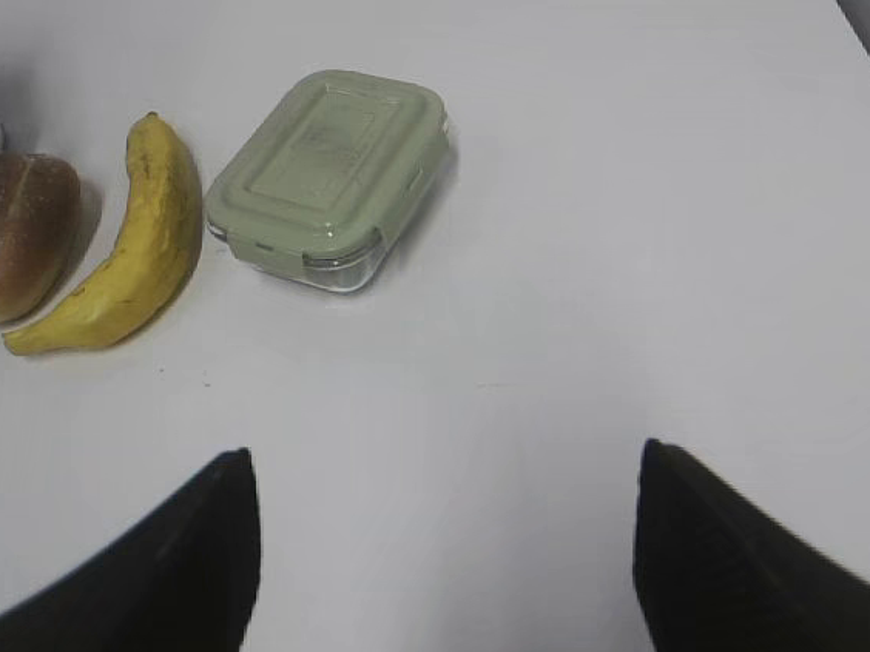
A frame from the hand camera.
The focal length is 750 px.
For someone standing across from the camera and looking straight back at it, is the bread @ column 19, row 208 to the right or left of the banana @ column 151, row 261? Answer: right
Is a right pan the correct fix for the banana @ column 151, row 261 being off-centre? Answer: no
